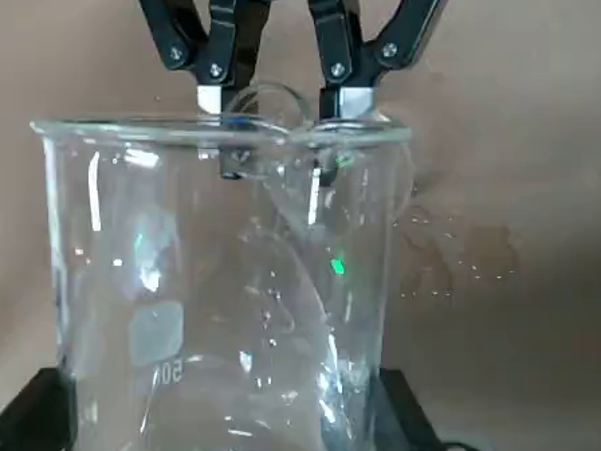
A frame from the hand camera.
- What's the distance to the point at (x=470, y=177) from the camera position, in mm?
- About 348 mm from the camera.
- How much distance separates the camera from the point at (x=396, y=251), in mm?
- 354 mm from the camera.
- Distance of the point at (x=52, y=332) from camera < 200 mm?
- nope
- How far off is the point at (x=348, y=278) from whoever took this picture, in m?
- It's roughly 0.191 m from the lens.
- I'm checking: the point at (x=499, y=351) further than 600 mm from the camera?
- nope
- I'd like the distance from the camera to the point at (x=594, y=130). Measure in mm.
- 336 mm or so.
